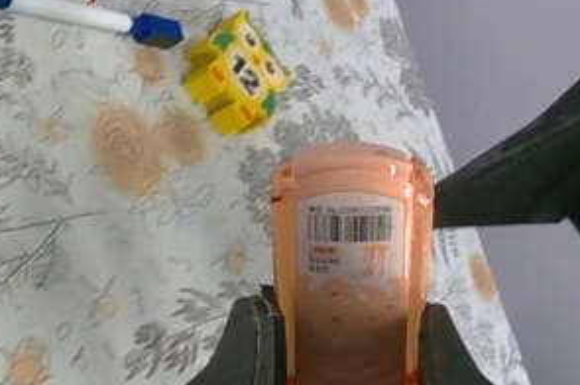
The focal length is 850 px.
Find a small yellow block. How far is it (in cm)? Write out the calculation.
Location: (240, 73)
Endpoints: (206, 34), (266, 124)
Apparent size = sqrt((266 - 206)**2 + (124 - 34)**2) = 108 px
Physical size ~ 5.6 cm
Depth = focal length * physical size / apparent size = 850 * 5.6 / 108 = 44.1 cm
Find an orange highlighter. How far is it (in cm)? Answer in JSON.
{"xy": [350, 295], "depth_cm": 13.6}
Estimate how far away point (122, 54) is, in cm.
40.5
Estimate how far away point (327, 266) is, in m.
0.135
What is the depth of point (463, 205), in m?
0.235
